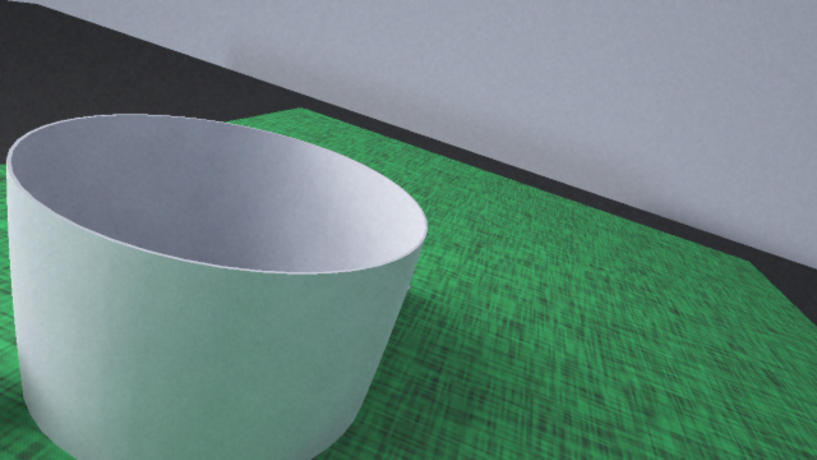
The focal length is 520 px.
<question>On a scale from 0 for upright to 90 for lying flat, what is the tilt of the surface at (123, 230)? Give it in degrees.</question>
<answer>3</answer>
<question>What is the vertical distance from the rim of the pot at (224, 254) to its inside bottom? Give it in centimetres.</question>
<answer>12.0</answer>
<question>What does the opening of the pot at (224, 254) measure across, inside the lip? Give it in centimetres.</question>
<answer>20.6</answer>
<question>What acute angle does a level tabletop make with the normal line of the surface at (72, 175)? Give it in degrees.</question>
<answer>2</answer>
